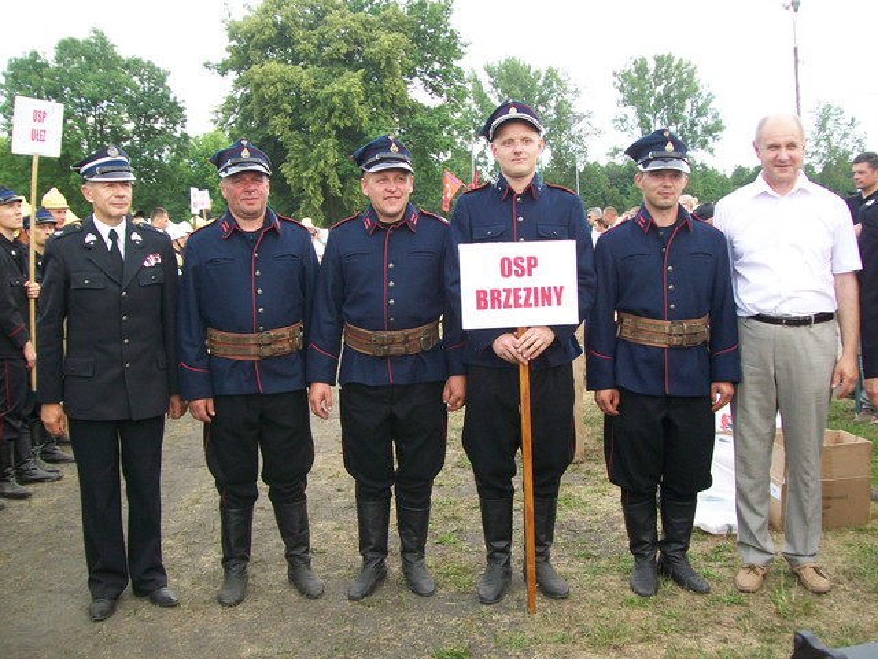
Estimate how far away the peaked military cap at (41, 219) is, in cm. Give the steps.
Edge pixels: (22, 224), (56, 220)
Real size ≈ 23.0 cm
Apparent size = √((56 - 22)² + (224 - 220)²) = 34 px
Focal length ≈ 910 px
Distance = focal length × real size / apparent size = 910 × 23.0 / 34 = 615.6 cm
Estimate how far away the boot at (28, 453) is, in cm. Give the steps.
Edge pixels: (22, 426), (59, 479)
Real size ≈ 39.4 cm
Apparent size = √((59 - 22)² + (479 - 426)²) = 65 px
Distance = focal length × real size / apparent size = 910 × 39.4 / 65 = 551.6 cm
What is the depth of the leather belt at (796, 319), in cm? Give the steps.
Edge pixels: (748, 318), (835, 316)
Real size ≈ 33.5 cm
Apparent size = √((835 - 748)² + (318 - 316)²) = 87 px
Distance = focal length × real size / apparent size = 910 × 33.5 / 87 = 350.4 cm
